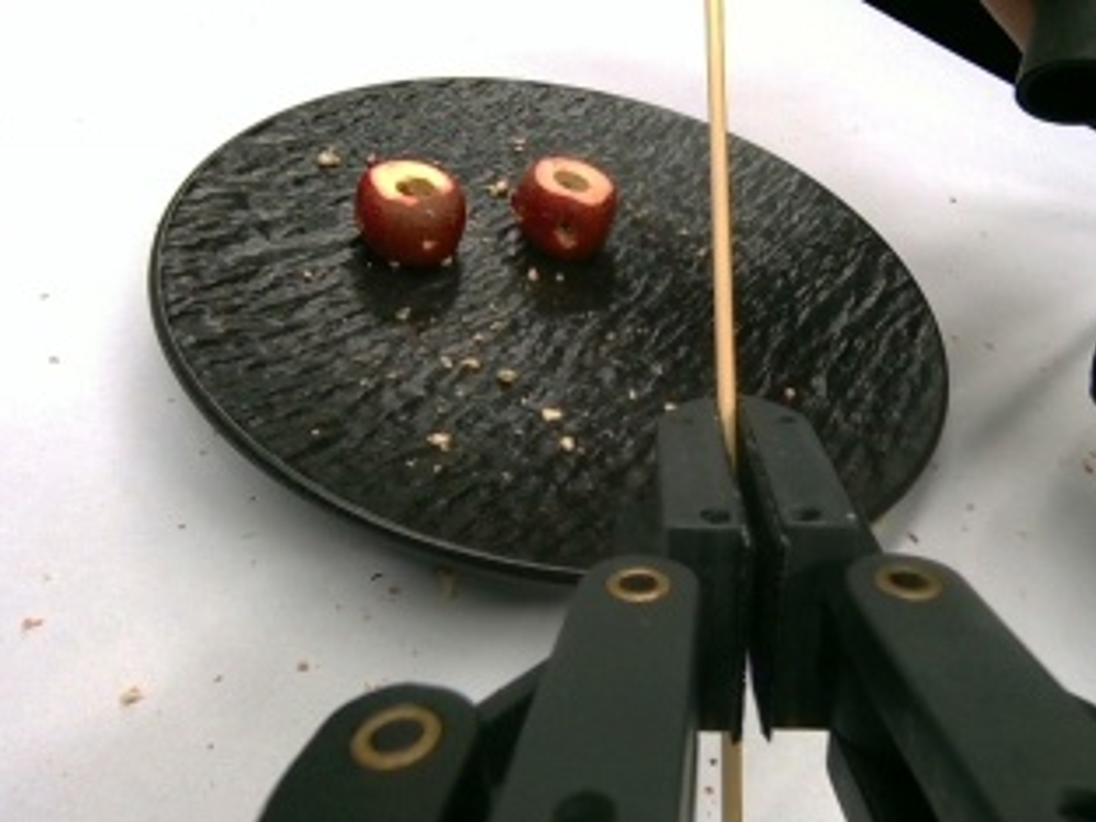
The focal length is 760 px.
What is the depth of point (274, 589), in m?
0.148
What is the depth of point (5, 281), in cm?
18.6
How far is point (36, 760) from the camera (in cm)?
12.0
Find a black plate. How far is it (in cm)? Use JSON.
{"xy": [323, 344], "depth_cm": 17.6}
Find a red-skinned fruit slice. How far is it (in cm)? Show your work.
Pixel: (407, 197)
Endpoints: (355, 211), (463, 211)
Apparent span = 463 - 355 = 108 px
Real span ≈ 2.8 cm
Distance from the camera = focal length * real span / apparent span = 760 * 2.8 / 108 = 19.7 cm
